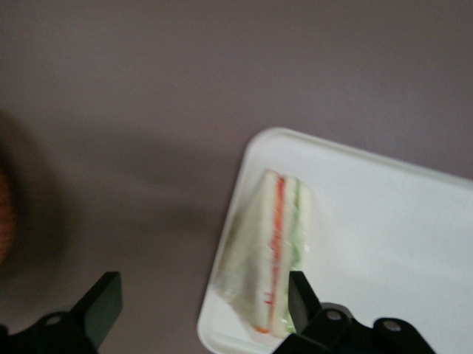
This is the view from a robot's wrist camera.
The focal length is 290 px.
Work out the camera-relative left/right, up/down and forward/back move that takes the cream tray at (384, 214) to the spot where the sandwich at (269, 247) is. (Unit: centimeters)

12.4 left / 3.4 down / 0.4 back

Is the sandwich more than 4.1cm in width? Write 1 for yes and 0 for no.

1

